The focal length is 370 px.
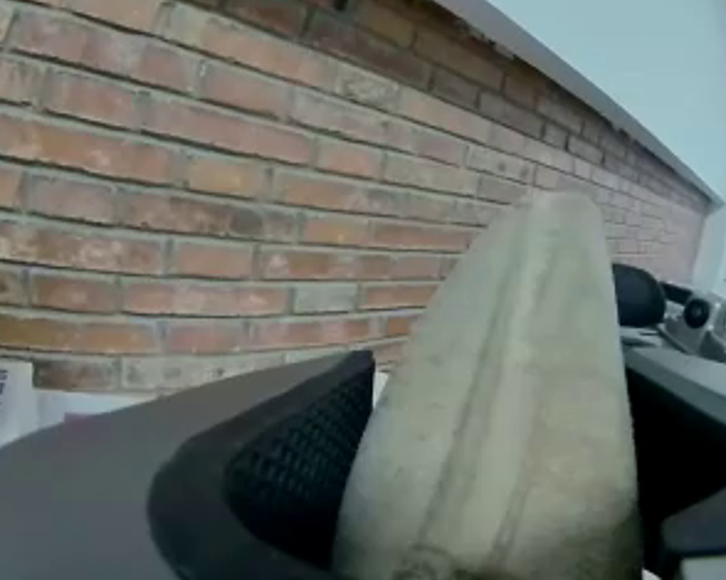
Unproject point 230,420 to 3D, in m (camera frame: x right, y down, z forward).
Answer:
(-0.029, 0.028, 0.085)

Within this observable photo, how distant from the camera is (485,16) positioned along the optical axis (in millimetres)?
452

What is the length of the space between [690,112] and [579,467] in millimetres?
1512

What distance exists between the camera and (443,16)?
52.1 centimetres

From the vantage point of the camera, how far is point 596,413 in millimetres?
75

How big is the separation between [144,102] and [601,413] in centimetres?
53.3

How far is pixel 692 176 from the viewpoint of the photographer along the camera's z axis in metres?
1.137

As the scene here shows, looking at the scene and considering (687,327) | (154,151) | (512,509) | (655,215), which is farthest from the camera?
(655,215)

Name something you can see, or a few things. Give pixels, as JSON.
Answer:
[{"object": "glasses case", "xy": [500, 494]}]

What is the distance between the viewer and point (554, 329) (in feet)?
0.261

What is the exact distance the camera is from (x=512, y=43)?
0.521m

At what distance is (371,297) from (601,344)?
615 millimetres

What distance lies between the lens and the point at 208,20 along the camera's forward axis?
1.315ft

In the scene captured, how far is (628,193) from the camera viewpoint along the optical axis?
1.072 meters

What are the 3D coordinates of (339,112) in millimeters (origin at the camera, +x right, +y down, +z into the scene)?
(-46, -261, 530)

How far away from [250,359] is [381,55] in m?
0.520

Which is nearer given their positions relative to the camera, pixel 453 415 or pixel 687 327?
pixel 453 415

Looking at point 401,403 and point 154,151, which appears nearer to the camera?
point 401,403
